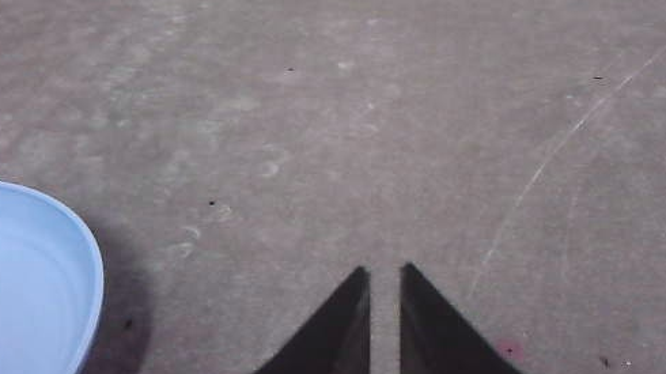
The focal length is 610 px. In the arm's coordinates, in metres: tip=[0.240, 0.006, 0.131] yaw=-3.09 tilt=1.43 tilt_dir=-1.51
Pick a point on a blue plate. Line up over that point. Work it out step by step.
Blue plate: at (19, 298)
Where the gripper would land: below the image
Error right in the image ~ -0.163 m
Error up in the image ~ 0.107 m
Image right, in the arm's axes = (cos(yaw), sin(yaw)) = (cos(-3.09), sin(-3.09)) = (-0.999, -0.052)
Image up, in the arm's axes = (-sin(yaw), cos(yaw)) = (0.052, -0.999)
Move = error right * image right + error up * image up = -0.163 * (-0.999, -0.052) + 0.107 * (0.052, -0.999) = (0.168, -0.098) m
New position = tip + move = (0.240, 0.006) + (0.168, -0.098) = (0.408, -0.092) m
Length of the move = sqrt(0.168**2 + (-0.098)**2) = 0.194 m
Lined up to begin with (within 0.02 m)? 0.194 >= 0.02, so no
